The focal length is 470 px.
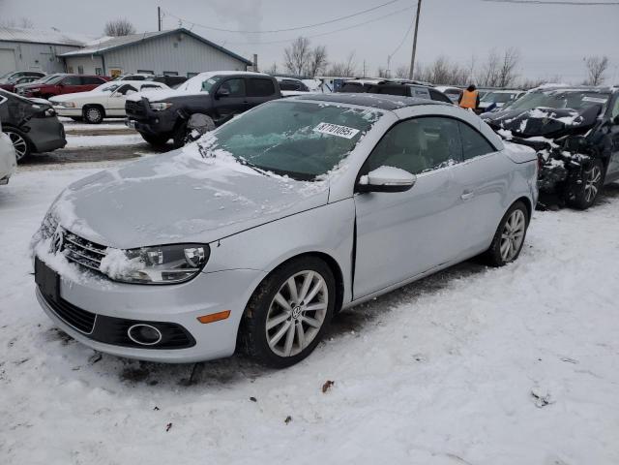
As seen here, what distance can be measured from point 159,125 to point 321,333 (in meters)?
8.28

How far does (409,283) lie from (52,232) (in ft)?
8.40

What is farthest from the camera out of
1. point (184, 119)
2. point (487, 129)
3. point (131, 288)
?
point (184, 119)

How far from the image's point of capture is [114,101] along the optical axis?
16.5 m

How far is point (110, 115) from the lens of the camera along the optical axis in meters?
16.7

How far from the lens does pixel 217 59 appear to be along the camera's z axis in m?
37.2

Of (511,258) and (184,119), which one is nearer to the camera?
(511,258)

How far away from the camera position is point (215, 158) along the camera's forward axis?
140 inches

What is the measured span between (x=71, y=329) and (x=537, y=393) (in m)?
2.66

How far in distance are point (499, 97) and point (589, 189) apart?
17.5 metres

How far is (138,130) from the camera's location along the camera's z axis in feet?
34.8

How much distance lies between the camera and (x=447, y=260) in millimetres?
3863

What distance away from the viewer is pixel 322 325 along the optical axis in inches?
119

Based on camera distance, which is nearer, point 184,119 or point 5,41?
point 184,119

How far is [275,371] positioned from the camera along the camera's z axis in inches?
113

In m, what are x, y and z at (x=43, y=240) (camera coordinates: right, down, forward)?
(-1.63, 0.05, 2.91)

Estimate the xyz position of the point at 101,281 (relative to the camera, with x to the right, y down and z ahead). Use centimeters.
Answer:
(-107, 25, 243)

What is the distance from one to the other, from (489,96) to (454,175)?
2152cm

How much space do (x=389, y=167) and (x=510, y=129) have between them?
4858 mm

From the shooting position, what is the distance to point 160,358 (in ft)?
8.11

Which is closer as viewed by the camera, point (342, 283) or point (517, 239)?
point (342, 283)

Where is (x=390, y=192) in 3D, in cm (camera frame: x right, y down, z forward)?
(52, -26, 304)

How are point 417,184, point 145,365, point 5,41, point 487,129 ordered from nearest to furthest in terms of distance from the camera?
point 145,365 → point 417,184 → point 487,129 → point 5,41
